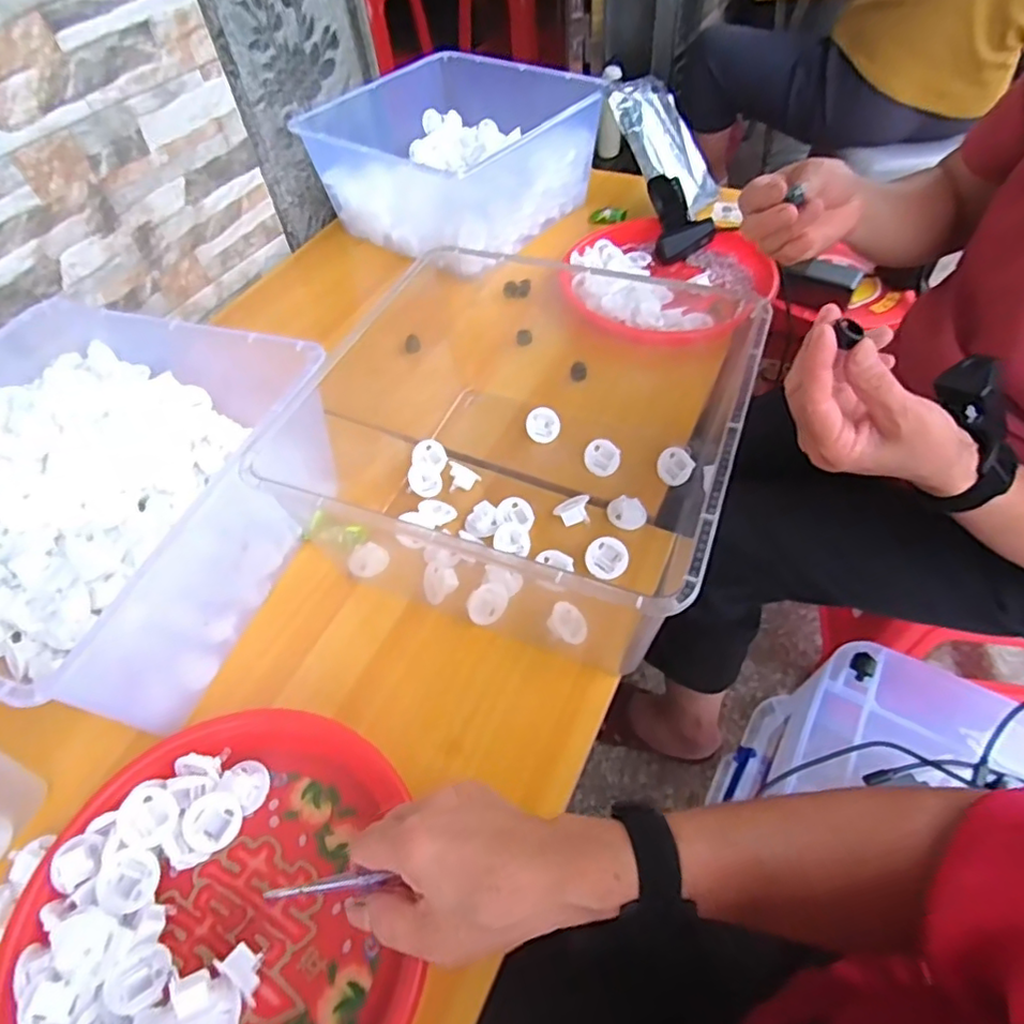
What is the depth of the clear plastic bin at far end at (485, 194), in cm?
81.2
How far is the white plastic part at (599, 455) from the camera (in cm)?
56.2
